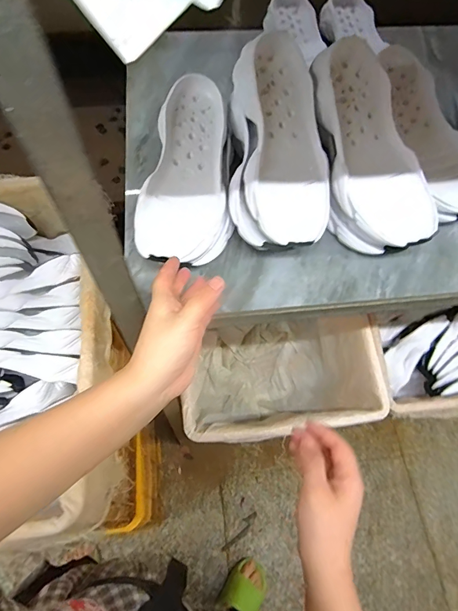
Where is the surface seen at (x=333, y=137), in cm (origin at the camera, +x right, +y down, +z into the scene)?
(13.4, -21.7, 50.8)

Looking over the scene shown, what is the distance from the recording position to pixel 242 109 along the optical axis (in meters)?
0.527

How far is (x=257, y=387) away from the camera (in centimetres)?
125.7

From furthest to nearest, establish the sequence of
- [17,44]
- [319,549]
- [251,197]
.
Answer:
[251,197] → [319,549] → [17,44]

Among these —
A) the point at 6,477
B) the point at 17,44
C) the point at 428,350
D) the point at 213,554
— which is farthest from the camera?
the point at 213,554

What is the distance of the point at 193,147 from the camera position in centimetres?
53.8

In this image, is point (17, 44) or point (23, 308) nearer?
point (17, 44)

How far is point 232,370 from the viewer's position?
4.100ft

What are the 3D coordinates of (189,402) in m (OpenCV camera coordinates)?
(-0.087, 0.214, 0.873)

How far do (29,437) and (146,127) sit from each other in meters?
0.522

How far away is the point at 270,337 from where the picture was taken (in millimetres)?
1294

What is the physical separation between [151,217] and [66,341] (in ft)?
1.194

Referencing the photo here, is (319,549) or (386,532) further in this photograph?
(386,532)

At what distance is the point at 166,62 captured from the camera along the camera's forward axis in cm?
72.9

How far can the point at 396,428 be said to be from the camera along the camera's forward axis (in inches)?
53.61

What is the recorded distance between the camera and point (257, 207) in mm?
481

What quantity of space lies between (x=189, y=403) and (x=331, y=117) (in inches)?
24.60

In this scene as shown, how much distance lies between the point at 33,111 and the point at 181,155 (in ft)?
1.050

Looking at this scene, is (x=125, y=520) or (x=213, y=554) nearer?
(x=125, y=520)

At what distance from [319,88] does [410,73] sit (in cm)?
18.9

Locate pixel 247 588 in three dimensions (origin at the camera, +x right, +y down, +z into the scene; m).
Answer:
(0.054, 0.808, 1.122)

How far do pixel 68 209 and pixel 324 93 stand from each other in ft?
1.253

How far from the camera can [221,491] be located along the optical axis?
1250mm
